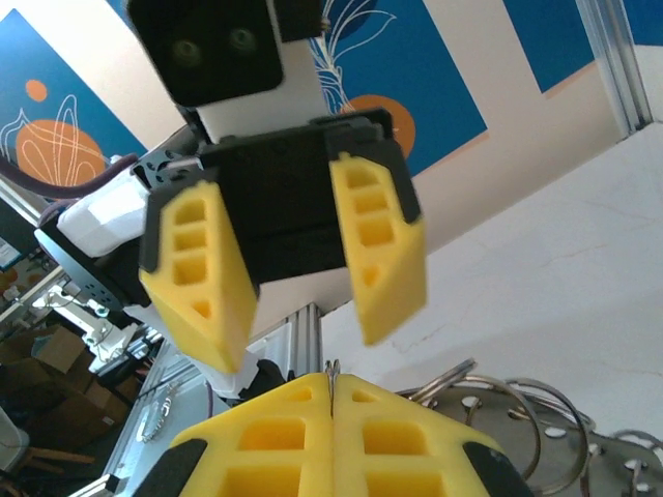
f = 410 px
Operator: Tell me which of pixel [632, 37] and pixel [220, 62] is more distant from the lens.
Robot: pixel [632, 37]
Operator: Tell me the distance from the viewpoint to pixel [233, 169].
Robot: around 159 mm
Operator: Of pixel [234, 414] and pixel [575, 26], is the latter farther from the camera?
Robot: yes
